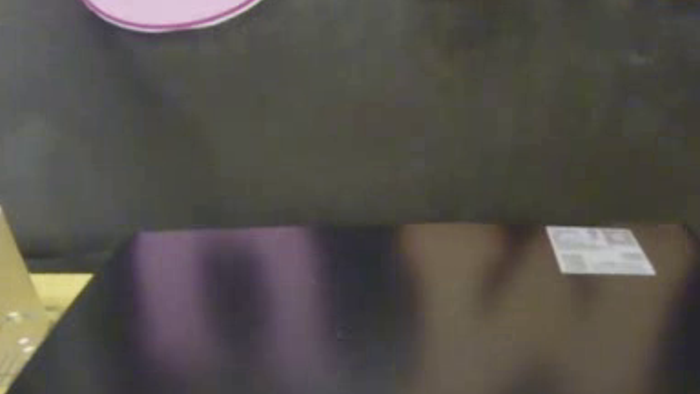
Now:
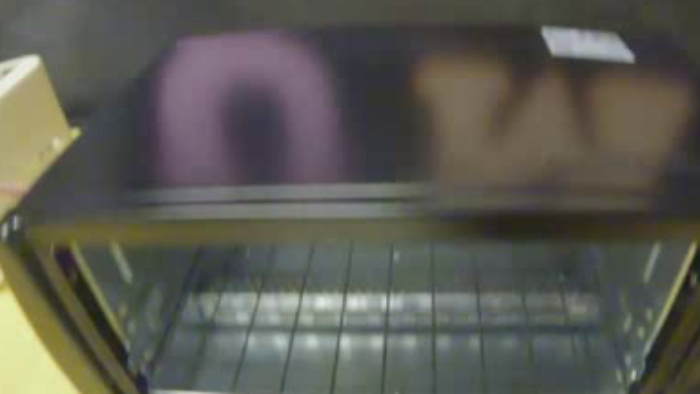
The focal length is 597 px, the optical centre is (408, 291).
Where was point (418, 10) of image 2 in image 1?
[405, 154]
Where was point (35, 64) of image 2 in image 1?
out of view
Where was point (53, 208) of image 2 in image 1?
out of view
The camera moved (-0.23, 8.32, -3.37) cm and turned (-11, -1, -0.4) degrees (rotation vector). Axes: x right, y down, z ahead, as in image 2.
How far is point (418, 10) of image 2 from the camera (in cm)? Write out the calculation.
Same point in image 1: (405, 154)
Lens distortion: too large to triangulate
Depth: about 58.8 cm
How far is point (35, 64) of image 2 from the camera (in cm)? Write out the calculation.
Same point in image 1: out of view, so can't triangulate
Depth: about 45.6 cm
